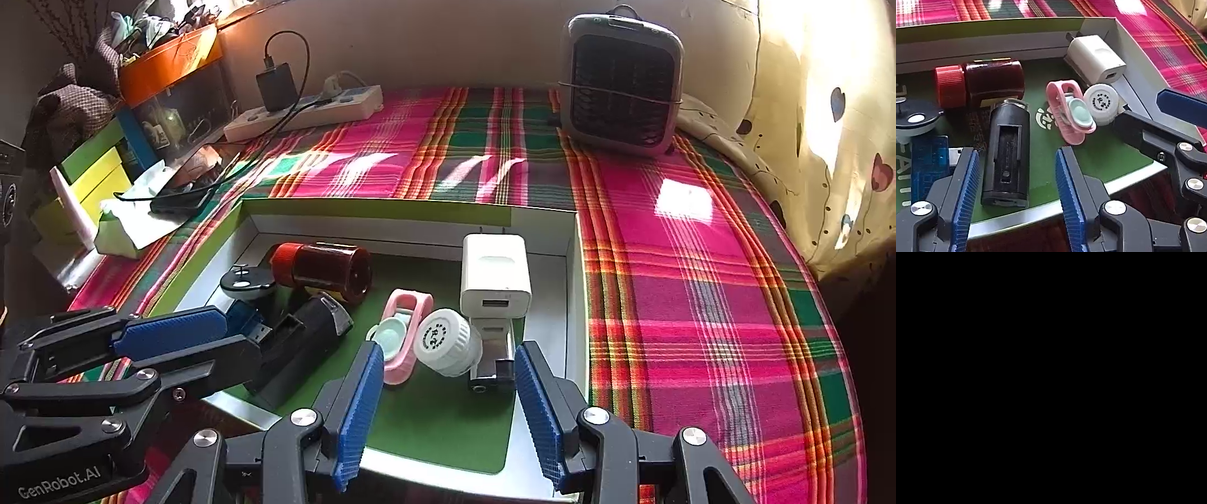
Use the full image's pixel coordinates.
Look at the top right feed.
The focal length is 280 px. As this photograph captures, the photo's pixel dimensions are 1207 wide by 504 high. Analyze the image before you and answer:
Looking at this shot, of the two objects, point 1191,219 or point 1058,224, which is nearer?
point 1191,219

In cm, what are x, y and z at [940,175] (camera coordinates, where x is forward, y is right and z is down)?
(14.2, -5.9, 2.9)

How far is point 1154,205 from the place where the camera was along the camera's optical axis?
0.632ft

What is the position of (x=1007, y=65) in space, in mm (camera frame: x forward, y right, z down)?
(179, -29, -40)

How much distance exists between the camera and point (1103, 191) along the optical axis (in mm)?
97

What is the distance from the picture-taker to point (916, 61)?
0.192 meters

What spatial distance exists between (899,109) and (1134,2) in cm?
36.3

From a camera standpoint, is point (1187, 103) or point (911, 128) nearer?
point (911, 128)

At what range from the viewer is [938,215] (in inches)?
3.11

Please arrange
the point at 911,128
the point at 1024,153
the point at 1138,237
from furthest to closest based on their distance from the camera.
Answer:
the point at 1024,153
the point at 911,128
the point at 1138,237

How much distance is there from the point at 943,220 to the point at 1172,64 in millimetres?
308

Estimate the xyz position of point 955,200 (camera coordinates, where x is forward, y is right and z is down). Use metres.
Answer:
(0.086, -0.031, 0.026)

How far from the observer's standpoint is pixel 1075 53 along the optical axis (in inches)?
8.66

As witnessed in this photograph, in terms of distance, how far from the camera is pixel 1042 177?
178 millimetres

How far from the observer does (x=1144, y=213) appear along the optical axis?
18.6 cm

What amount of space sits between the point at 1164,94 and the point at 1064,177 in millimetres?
120

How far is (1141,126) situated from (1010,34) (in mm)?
128

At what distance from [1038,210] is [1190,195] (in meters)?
0.093

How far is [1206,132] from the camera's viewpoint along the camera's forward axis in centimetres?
25.5

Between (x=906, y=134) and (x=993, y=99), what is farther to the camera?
(x=993, y=99)

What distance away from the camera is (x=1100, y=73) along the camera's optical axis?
20.6cm

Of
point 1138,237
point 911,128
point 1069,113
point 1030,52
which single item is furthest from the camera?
point 1030,52

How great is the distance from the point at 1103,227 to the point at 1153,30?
1.073 ft
